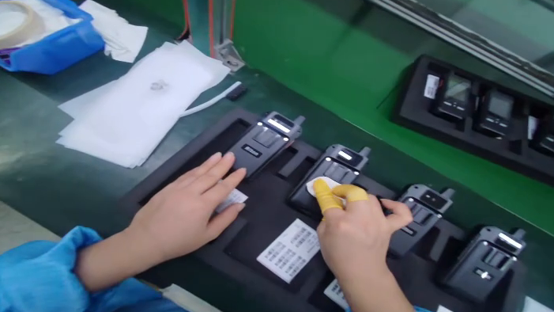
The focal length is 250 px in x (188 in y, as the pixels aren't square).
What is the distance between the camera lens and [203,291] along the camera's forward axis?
0.29 m

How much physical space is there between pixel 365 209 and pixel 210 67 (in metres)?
0.34

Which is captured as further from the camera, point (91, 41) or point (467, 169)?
point (467, 169)

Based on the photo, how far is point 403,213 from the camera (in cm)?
26.1

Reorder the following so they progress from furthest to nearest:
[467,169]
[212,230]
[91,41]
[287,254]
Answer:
[467,169], [91,41], [287,254], [212,230]

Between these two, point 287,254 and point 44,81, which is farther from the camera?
point 44,81

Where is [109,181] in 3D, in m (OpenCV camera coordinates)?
(-0.202, 0.041, 0.309)

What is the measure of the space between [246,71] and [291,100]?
96 mm

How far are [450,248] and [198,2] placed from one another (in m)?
0.52

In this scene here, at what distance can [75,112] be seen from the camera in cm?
33.1

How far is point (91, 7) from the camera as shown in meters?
0.37

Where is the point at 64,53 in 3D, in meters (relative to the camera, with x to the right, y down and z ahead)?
(-0.282, -0.180, 0.331)

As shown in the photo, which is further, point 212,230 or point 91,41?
point 91,41

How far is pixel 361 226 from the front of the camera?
0.25 metres

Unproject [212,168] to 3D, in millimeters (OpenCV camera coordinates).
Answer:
(-75, 19, 300)

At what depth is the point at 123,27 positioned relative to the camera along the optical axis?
0.39 m

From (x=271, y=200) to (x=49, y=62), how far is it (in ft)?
1.22

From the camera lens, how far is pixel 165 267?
0.29 metres

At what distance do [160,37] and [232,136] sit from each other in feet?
0.85

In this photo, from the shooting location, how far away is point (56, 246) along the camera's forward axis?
0.22 metres

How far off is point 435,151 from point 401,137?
0.209 feet

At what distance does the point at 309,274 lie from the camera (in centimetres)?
30.1

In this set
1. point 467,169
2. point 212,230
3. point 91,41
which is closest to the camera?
point 212,230
